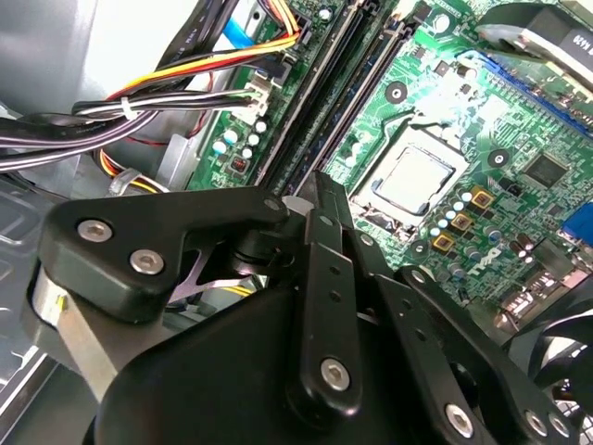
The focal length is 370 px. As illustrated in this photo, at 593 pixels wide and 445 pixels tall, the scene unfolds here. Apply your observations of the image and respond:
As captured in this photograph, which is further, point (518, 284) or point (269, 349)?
point (518, 284)

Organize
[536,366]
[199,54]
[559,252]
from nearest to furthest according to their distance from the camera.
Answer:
[199,54], [536,366], [559,252]

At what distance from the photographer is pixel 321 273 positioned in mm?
88

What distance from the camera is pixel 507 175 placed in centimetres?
22.3

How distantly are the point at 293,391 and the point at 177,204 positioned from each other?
0.05 metres

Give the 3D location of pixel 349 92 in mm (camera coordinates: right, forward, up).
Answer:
(29, 195, 68)

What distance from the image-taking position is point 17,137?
13.7 centimetres

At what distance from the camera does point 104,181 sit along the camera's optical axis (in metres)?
0.22

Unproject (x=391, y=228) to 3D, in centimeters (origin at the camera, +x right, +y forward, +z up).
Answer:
(6.3, 24.1, -0.5)

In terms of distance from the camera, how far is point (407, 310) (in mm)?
92

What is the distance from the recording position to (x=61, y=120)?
0.15 m

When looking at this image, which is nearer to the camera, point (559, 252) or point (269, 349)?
point (269, 349)

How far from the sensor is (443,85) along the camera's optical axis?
19.8cm

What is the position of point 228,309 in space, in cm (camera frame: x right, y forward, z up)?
(-1.4, 7.7, -1.9)

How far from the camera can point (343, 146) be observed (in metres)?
0.22

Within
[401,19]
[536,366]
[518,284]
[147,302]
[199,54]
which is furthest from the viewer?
[518,284]

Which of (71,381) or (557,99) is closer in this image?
(557,99)

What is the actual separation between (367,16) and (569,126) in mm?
133

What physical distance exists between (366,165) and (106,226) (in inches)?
6.82

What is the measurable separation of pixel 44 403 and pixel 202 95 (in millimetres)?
192

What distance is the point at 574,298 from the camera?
0.659 feet

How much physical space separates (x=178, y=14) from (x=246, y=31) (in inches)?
1.61

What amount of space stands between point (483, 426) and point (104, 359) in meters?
0.07
